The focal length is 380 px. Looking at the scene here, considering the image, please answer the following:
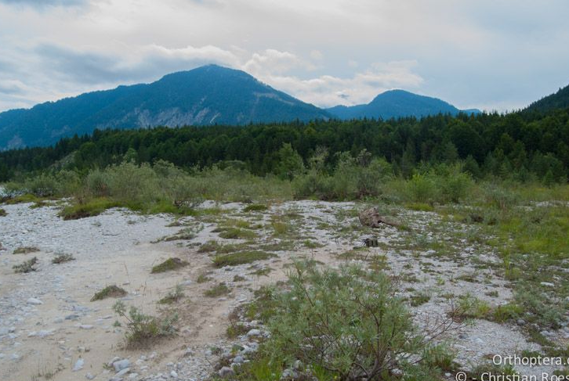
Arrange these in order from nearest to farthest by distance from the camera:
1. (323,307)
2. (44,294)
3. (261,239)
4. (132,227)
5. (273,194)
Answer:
1. (323,307)
2. (44,294)
3. (261,239)
4. (132,227)
5. (273,194)

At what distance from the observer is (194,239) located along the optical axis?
1281cm

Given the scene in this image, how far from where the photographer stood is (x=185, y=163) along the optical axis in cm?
7972

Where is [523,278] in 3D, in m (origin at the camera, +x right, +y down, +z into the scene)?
(4.93, 1.82, 7.98)

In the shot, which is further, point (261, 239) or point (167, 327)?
point (261, 239)

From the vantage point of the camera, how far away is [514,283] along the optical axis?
765cm

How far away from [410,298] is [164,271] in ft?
18.8

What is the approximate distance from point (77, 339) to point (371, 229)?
9818 millimetres

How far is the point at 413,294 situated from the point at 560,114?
3077 inches

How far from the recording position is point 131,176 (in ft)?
69.1

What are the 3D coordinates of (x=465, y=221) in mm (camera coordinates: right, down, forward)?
(6990, 1184, 14889)

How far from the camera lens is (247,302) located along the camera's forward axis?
23.0 ft

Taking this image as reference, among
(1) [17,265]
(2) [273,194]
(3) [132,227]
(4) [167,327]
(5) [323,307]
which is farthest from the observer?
(2) [273,194]

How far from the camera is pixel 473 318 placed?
19.7 feet

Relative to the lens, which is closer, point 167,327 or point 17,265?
point 167,327

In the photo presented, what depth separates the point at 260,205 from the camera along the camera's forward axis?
65.4 feet

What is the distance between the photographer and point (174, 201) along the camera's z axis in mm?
19185

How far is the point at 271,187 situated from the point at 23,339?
22.6 m

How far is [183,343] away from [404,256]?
20.7 ft

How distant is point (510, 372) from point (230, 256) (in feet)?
22.9

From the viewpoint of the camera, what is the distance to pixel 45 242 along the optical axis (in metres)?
12.2

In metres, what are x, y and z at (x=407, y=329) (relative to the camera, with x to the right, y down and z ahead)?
(1.26, 1.44, 3.95)

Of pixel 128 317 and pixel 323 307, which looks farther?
pixel 128 317
